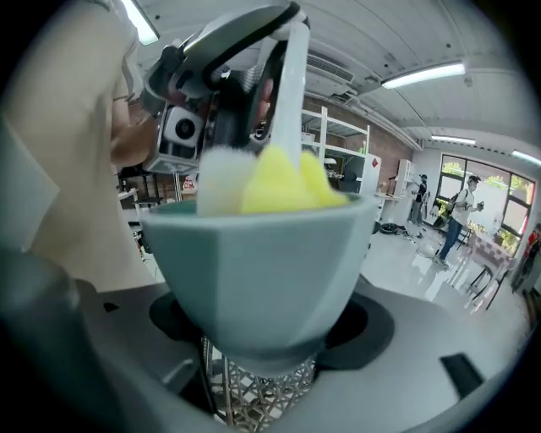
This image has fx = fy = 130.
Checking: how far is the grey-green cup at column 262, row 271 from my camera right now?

3.4 inches.

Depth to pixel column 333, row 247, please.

3.4 inches.

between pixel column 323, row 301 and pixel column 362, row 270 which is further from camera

Pixel column 362, row 270.

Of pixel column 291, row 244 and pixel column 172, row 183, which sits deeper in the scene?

Pixel column 172, row 183.

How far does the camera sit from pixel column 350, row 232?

3.4 inches.

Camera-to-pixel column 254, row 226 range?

3.3 inches.

